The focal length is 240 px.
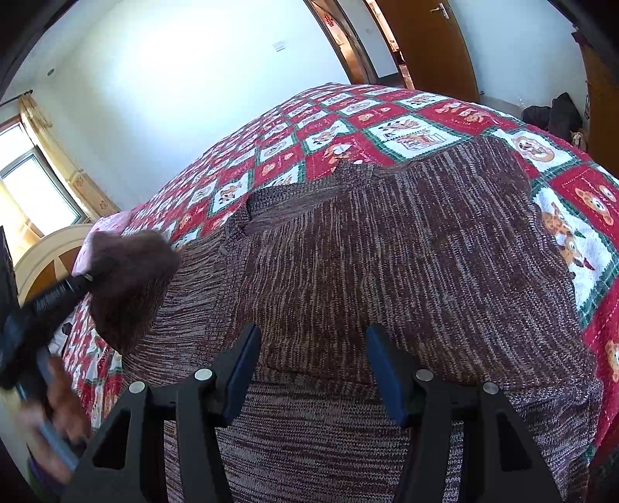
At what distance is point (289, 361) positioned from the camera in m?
0.13

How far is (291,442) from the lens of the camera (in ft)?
0.33

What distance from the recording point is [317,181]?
250 millimetres

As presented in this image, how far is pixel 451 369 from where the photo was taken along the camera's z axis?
85 mm

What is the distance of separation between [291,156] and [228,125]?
1919mm

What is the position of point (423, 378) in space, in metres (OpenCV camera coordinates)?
(0.037, 0.037, 0.066)

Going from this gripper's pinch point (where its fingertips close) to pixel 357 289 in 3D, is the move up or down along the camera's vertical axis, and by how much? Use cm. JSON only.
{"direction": "up", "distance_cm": 2.3}

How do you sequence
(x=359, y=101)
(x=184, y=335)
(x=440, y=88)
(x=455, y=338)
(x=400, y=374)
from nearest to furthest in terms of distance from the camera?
1. (x=400, y=374)
2. (x=455, y=338)
3. (x=184, y=335)
4. (x=359, y=101)
5. (x=440, y=88)

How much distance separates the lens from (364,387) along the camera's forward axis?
0.337ft

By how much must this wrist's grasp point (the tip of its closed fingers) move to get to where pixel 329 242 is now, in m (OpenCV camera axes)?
(0.012, -0.054, 0.038)

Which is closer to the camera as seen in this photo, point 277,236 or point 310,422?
point 310,422

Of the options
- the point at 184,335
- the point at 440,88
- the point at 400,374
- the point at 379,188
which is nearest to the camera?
the point at 400,374

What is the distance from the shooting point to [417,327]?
0.10 m

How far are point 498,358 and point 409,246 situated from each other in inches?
3.21

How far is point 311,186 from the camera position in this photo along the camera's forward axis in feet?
0.81

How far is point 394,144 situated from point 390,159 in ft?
0.12

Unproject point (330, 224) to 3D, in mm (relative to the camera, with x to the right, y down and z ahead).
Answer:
(14, -32, 179)

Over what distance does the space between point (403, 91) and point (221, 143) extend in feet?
3.06

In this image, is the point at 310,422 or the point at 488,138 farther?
the point at 488,138

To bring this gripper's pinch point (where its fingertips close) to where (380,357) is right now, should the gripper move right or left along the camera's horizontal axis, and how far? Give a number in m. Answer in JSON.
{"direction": "right", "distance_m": 0.025}

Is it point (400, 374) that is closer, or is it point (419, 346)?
point (400, 374)

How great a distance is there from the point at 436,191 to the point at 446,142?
114mm

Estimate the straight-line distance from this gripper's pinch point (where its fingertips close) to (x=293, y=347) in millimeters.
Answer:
17

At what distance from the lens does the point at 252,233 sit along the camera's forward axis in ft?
0.79

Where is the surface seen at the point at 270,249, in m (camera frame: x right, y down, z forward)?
(-0.036, -0.015, 0.206)

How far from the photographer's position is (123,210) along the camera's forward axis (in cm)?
170.2

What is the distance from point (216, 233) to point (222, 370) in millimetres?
236
